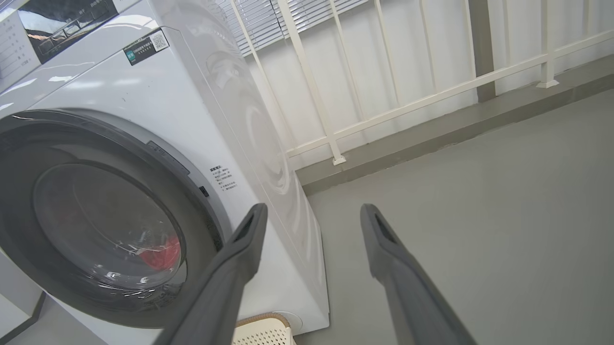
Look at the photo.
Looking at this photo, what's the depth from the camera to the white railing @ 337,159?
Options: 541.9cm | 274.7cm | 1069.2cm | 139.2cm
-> 139.2cm
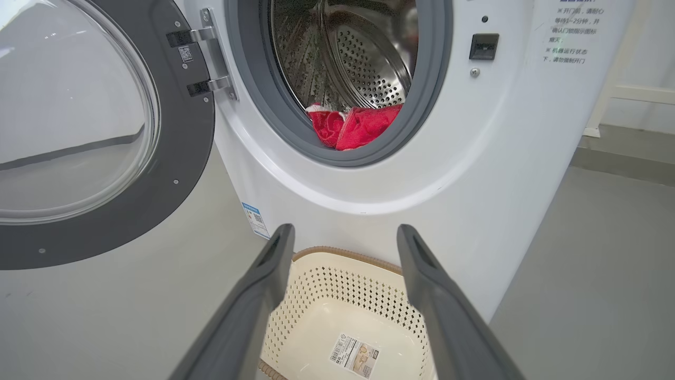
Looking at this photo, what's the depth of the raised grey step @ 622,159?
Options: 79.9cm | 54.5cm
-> 79.9cm
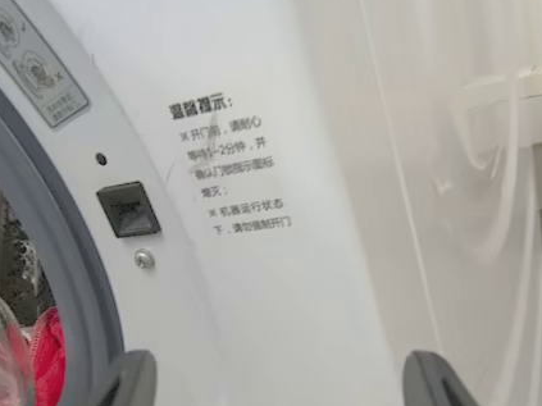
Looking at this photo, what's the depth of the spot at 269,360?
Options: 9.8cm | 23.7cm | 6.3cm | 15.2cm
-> 23.7cm
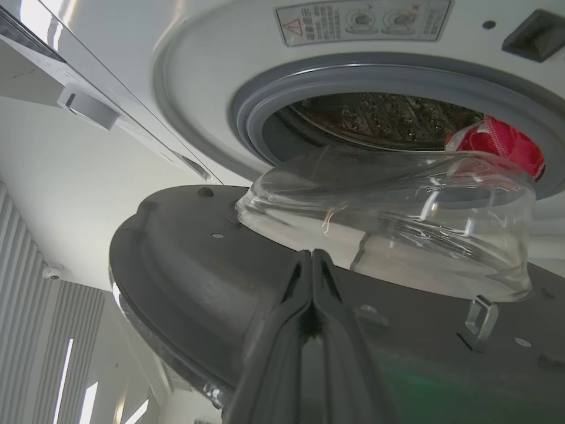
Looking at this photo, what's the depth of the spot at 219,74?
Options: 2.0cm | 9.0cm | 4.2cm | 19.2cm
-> 19.2cm
